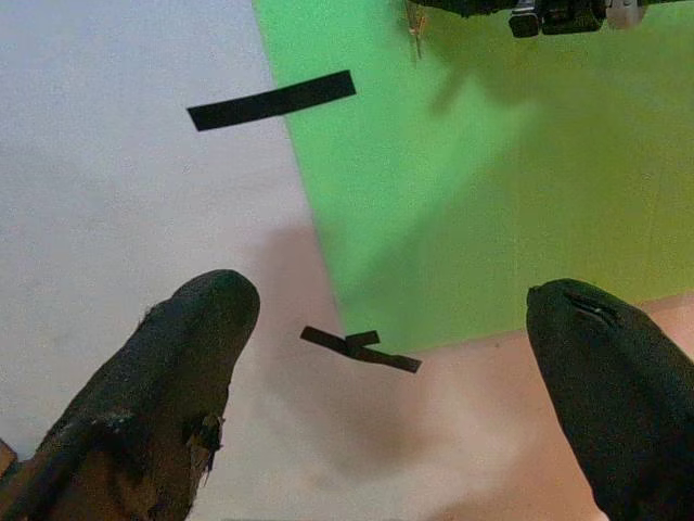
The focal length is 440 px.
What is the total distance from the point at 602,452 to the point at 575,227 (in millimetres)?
348

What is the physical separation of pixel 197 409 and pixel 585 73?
33.9cm

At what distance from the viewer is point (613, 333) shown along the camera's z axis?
0.239 feet

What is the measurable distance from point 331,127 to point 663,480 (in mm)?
289

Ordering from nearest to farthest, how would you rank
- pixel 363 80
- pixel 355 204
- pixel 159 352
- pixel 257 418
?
1. pixel 159 352
2. pixel 363 80
3. pixel 355 204
4. pixel 257 418

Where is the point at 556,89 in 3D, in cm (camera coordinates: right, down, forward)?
(14.5, -12.0, 31.4)

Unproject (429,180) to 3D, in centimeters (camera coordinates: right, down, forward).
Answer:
(6.1, -6.0, 34.3)

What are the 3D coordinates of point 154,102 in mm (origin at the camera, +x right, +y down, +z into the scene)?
(-130, -105, 297)

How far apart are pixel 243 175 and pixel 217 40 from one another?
3.53 inches

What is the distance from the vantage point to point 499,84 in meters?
0.308

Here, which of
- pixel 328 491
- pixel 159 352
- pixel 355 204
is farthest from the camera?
pixel 328 491

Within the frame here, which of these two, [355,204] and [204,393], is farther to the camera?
[355,204]

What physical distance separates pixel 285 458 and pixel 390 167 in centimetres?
35.0

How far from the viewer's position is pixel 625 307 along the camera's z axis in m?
0.079

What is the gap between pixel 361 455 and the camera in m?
0.508

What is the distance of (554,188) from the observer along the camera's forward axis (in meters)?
0.356

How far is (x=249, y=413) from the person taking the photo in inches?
17.95

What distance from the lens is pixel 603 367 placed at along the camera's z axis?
0.072m

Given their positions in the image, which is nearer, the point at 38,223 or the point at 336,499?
the point at 38,223

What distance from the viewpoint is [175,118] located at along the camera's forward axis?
30.3cm

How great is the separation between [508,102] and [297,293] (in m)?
0.222

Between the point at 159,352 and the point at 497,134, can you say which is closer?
the point at 159,352

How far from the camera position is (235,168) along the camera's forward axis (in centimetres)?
32.5
